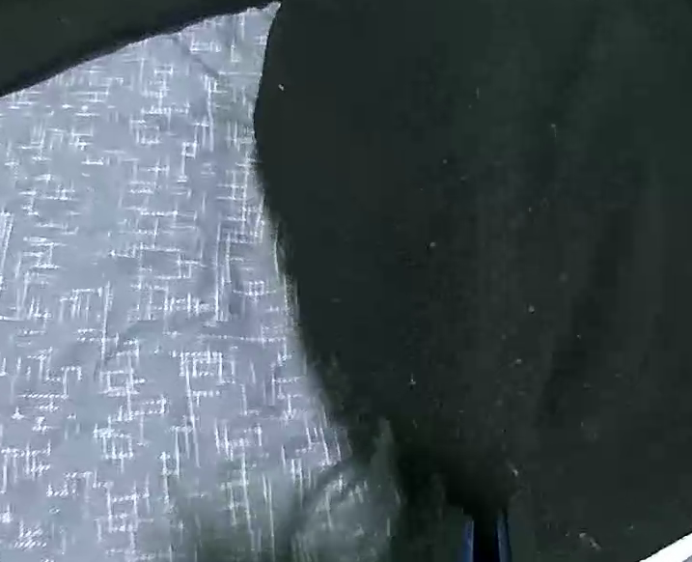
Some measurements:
Input: Report the depth value at the spot at column 382, row 463.
A: 53 millimetres
B: 113 millimetres
C: 238 millimetres
Output: C
Input: Distance from camera: which is greater, the spot at column 29, row 326 or the spot at column 237, row 45?
A: the spot at column 237, row 45
B: the spot at column 29, row 326
Output: A
Input: Find the real distance, not the image one, between the spot at column 162, row 471 and the spot at column 243, row 552.
A: 5 millimetres
B: 43 millimetres
C: 21 millimetres
D: 10 millimetres
Output: B
